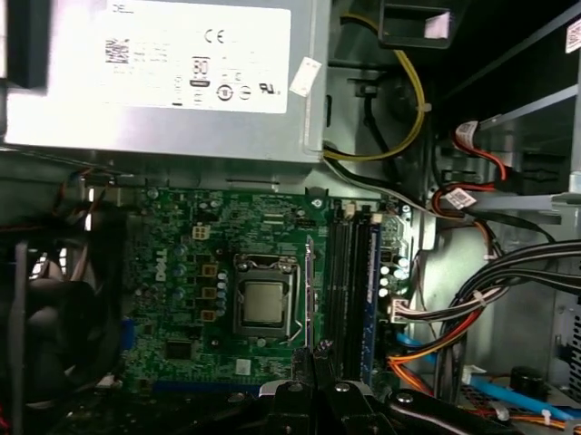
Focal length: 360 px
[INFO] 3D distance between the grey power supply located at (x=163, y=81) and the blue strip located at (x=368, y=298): 8.2 inches
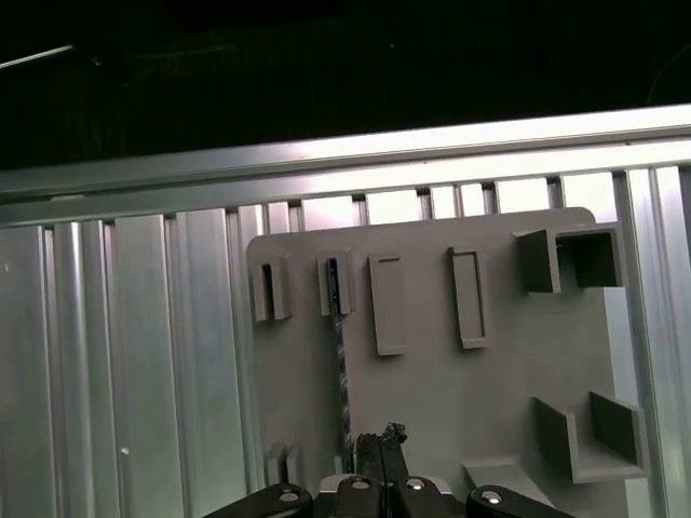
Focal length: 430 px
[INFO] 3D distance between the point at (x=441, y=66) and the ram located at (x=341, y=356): 38.2 inches
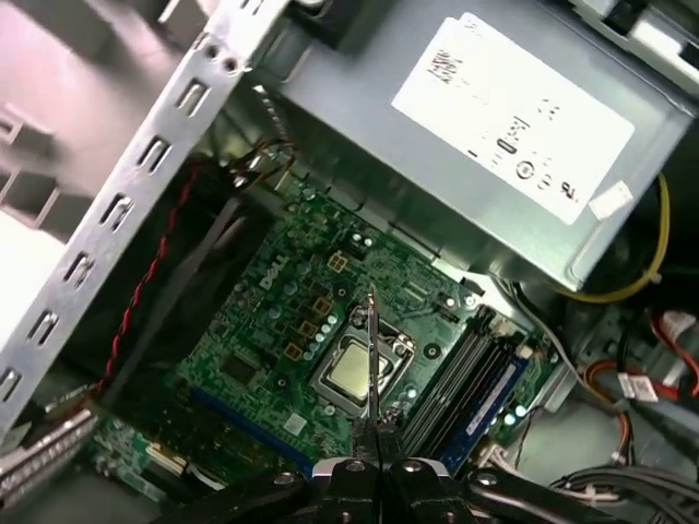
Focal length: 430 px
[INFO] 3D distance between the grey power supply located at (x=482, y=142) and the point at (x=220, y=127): 4.4 inches
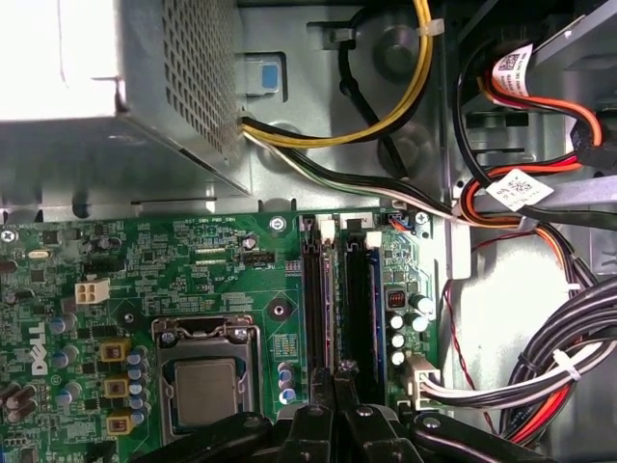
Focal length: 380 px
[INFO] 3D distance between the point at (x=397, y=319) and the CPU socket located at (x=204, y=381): 3.9 inches
